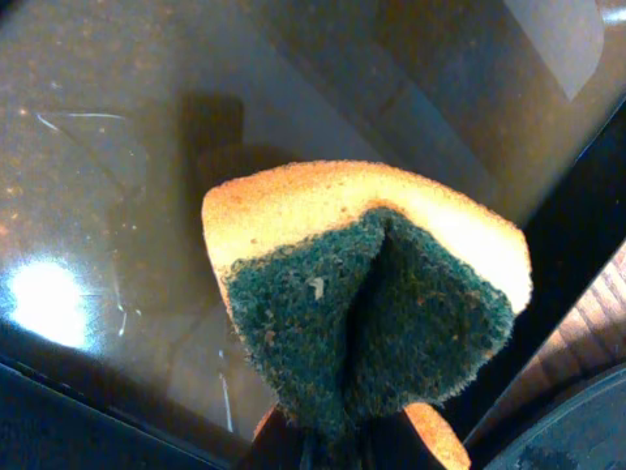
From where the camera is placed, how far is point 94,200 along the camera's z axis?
5.10 inches

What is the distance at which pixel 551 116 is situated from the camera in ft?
0.533

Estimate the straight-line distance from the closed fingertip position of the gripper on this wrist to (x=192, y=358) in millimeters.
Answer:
72

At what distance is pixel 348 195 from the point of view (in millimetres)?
64

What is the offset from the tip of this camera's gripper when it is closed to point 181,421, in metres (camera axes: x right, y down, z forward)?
(-0.051, 0.032, 0.058)

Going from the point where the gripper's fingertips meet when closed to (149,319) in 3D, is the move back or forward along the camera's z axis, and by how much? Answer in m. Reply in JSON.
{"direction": "forward", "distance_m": 0.047}

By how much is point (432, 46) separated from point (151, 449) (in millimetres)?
169

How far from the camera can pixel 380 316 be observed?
0.067 meters

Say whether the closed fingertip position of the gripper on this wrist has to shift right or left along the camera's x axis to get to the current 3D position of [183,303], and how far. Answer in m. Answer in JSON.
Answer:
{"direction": "left", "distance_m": 0.048}

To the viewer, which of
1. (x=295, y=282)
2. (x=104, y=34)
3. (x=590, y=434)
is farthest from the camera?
(x=590, y=434)

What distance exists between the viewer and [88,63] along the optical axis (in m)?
0.121

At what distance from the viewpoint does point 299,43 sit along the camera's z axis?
0.133 metres

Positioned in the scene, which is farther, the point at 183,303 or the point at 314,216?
the point at 183,303

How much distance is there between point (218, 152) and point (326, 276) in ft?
0.282

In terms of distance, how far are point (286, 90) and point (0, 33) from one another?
76mm

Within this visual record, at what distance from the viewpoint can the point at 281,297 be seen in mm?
61

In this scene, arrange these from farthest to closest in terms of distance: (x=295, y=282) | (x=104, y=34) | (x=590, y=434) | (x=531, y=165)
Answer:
1. (x=590, y=434)
2. (x=531, y=165)
3. (x=104, y=34)
4. (x=295, y=282)

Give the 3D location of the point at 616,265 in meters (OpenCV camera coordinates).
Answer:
(0.149, 0.015, 0.198)

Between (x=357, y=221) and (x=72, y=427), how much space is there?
0.404 ft

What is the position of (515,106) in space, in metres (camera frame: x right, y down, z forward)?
(0.078, -0.049, 0.157)

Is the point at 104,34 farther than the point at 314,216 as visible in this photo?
Yes

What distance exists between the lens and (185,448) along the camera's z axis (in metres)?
0.155

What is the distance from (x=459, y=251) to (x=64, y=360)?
0.132m

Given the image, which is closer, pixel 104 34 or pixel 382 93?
pixel 104 34

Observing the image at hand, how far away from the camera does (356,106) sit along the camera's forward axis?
14.3cm

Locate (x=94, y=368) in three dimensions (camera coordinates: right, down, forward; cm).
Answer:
(-7.1, 4.3, 14.1)

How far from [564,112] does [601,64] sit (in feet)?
0.081
